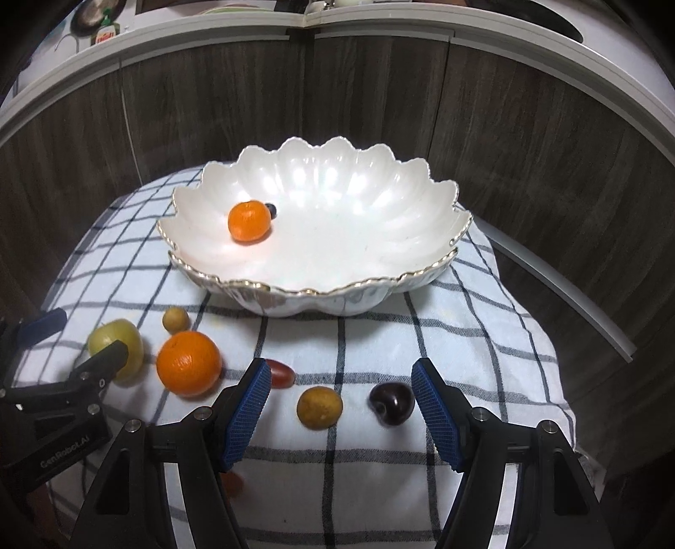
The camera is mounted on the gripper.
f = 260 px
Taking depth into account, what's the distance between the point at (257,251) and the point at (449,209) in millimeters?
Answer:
189 mm
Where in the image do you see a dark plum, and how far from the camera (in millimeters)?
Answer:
(391,401), 140 mm
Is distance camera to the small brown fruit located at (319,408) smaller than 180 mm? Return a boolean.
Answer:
True
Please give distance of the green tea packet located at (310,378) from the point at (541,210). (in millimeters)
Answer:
Not found
